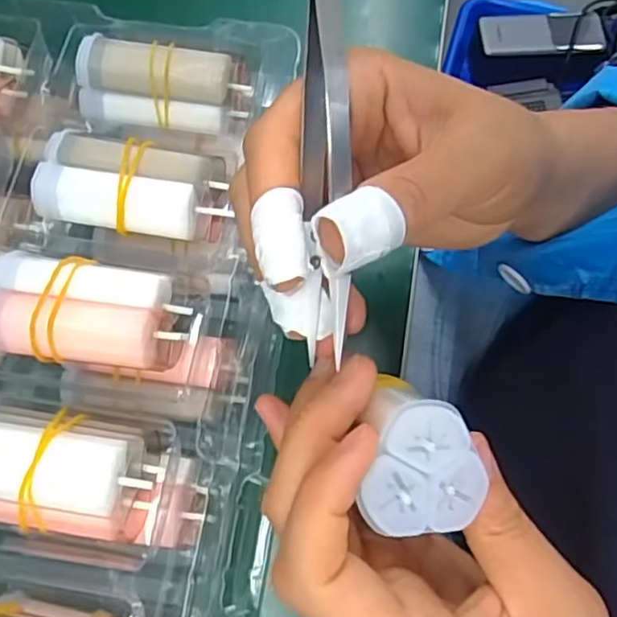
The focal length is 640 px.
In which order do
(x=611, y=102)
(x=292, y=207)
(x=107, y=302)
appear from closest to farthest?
(x=292, y=207)
(x=107, y=302)
(x=611, y=102)

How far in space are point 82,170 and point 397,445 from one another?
5.95 inches

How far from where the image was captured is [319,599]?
0.528 ft

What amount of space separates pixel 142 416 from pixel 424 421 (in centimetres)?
12.2

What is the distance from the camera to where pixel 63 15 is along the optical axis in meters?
0.275

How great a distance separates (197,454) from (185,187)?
0.101m

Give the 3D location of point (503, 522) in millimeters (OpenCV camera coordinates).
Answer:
(57, 61, 190)

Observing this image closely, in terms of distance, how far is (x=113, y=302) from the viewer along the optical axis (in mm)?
216

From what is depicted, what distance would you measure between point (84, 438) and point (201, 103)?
0.443ft

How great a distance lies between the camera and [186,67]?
0.815 feet

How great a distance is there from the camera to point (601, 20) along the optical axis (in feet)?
2.150

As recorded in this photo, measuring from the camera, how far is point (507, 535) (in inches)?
7.44

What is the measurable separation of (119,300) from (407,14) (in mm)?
232

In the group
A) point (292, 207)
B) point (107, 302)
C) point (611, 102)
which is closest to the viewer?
point (292, 207)

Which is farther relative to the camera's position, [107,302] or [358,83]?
[107,302]

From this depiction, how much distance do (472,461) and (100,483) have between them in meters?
0.111

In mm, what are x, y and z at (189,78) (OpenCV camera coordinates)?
(-47, -92, 248)

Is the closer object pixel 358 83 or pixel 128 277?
pixel 358 83

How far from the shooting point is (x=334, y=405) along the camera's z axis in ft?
0.602

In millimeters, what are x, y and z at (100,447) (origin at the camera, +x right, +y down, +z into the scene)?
(-65, 43, 204)

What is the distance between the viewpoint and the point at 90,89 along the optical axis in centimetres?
25.4

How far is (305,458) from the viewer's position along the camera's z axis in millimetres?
181
